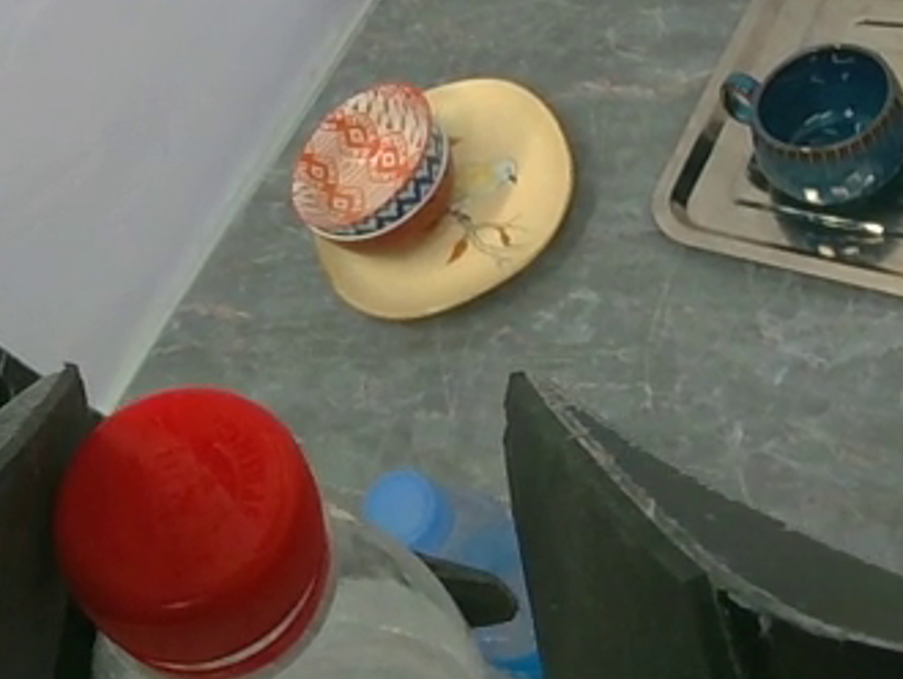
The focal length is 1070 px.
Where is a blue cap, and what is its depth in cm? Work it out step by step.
Location: (409, 507)
Edges: (373, 484), (450, 531)
Size in pixels = √((450 - 373)² + (531 - 484)²) = 90 px
True size ≈ 3.5 cm
Distance = focal length · true size / size in pixels = 1070 · 3.5 / 90 = 41.6 cm
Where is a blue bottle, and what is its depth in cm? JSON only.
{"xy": [463, 527], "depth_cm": 43.3}
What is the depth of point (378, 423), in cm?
71.7
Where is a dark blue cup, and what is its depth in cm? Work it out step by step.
Location: (827, 116)
Edges: (799, 55), (847, 201)
Size in pixels = √((847 - 799)² + (201 - 55)²) = 154 px
True size ≈ 9.0 cm
Distance = focal length · true size / size in pixels = 1070 · 9.0 / 154 = 62.5 cm
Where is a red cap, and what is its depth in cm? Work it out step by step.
Location: (190, 521)
Edges: (138, 400), (247, 672)
Size in pixels = √((247 - 138)² + (672 - 400)²) = 293 px
True size ≈ 3.4 cm
Distance = focal length · true size / size in pixels = 1070 · 3.4 / 293 = 12.4 cm
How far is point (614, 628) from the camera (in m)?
0.097
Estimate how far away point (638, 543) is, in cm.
8.9
